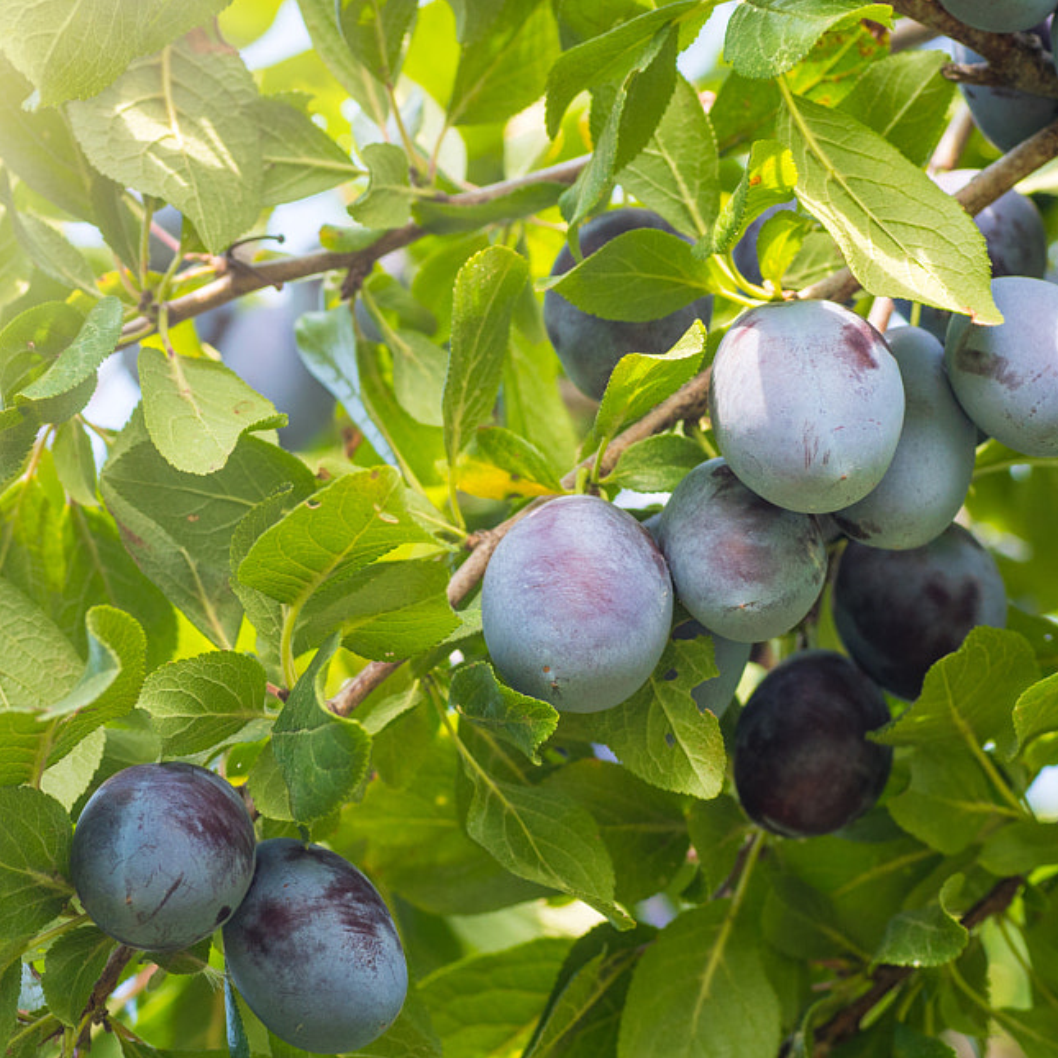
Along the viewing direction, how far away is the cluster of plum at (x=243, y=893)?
Estimated at 15.7 inches.
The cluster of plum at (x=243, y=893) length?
Estimated 2.3 inches.
